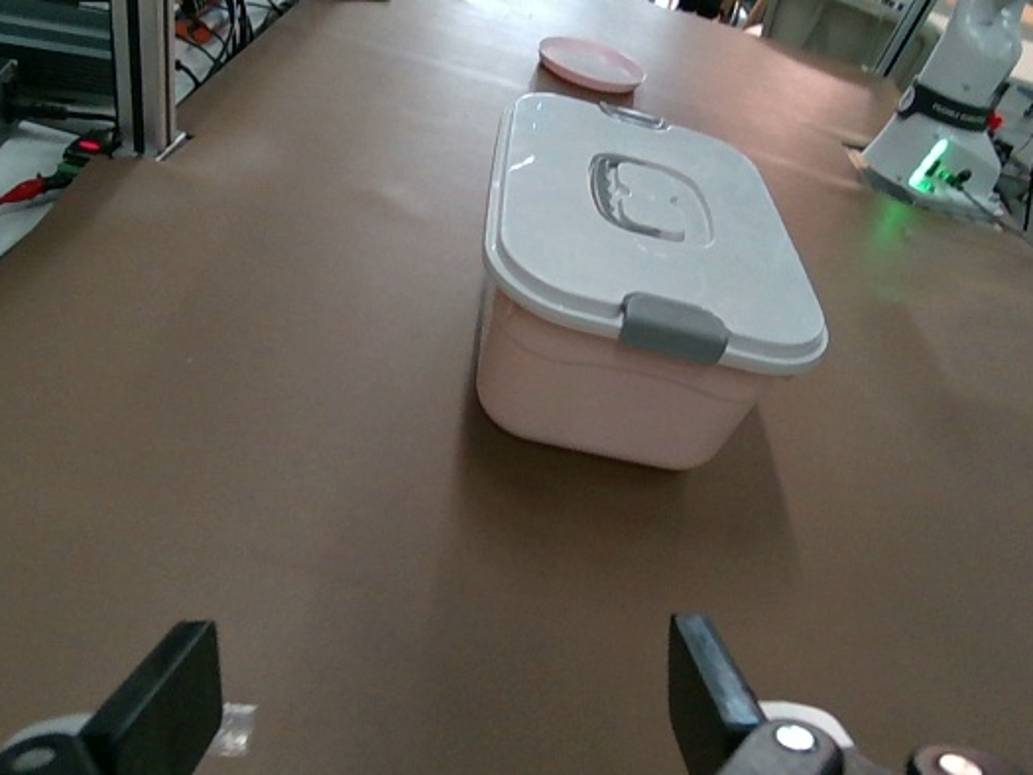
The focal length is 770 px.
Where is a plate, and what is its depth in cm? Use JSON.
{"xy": [589, 63], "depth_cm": 124.4}
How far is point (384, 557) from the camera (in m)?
0.465
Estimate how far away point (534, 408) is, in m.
0.525
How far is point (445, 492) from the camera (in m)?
0.515
